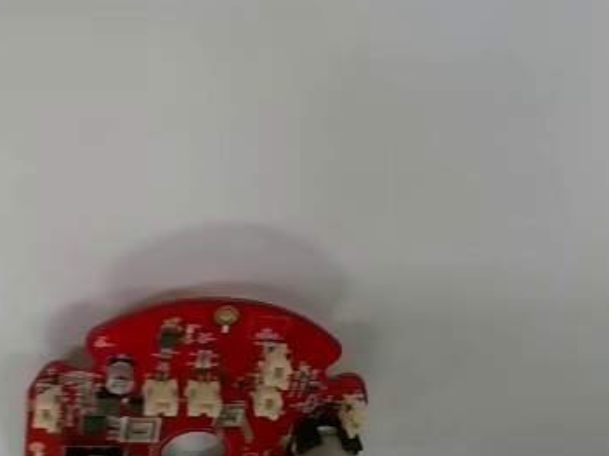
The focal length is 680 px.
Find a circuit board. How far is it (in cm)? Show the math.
Position in the image: (183, 410)
Edge pixels: (28, 416), (363, 416)
Size in pixels = 363 - 28 = 335 px
Physical size ≈ 8.8 cm
Depth = focal length · physical size / size in pixels = 680 · 8.8 / 335 = 17.9 cm
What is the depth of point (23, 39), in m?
0.152
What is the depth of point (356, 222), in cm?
18.1
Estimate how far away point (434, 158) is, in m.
0.179
